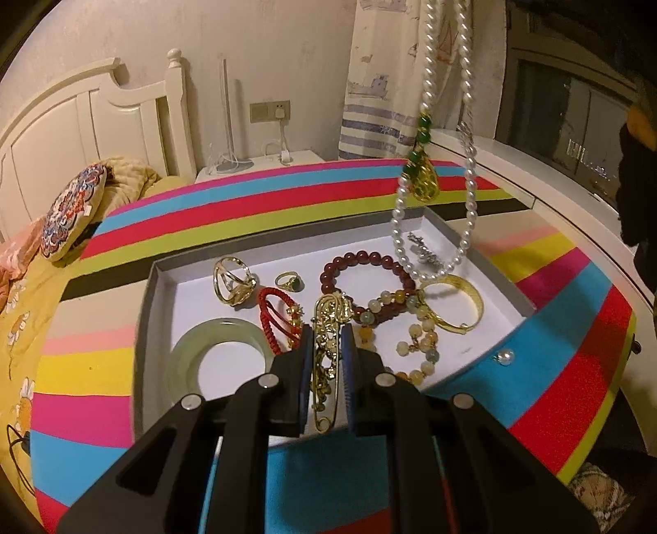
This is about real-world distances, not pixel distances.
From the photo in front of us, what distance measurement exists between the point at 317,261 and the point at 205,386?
0.15 m

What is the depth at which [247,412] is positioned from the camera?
0.06 meters

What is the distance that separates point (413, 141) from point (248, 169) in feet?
1.98

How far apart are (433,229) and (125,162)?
1091 mm

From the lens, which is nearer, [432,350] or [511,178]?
[432,350]

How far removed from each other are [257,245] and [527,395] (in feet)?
0.87

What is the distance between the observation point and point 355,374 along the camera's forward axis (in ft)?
0.27

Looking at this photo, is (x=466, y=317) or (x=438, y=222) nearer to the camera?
(x=466, y=317)

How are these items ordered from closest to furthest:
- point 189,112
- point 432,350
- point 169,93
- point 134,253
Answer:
1. point 432,350
2. point 134,253
3. point 169,93
4. point 189,112

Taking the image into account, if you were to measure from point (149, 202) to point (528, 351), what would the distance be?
57.4 cm

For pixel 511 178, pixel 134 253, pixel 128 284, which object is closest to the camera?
pixel 128 284

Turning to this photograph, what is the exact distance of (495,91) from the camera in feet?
1.97

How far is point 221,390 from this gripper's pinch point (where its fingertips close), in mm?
82

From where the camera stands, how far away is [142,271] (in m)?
0.23

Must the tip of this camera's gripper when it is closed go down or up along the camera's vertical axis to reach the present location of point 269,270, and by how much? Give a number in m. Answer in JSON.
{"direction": "up", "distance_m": 0.035}

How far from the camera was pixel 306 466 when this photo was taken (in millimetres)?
111

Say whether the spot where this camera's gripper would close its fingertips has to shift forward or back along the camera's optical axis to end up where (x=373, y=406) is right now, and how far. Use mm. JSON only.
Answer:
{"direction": "back", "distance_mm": 60}

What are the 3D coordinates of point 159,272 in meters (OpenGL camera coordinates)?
(-0.152, -0.002, -0.193)

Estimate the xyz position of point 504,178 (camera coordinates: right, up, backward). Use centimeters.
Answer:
(39.5, 20.5, -43.7)

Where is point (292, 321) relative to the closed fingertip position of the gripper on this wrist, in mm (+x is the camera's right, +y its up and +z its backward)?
(-25, -2, -50)

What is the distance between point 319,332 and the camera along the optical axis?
0.13 meters

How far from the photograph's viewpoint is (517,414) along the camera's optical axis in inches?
4.79

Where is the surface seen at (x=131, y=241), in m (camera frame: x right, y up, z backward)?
(-0.274, 0.040, -0.273)

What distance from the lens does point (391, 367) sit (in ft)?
0.52

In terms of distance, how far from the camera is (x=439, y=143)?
0.60 meters
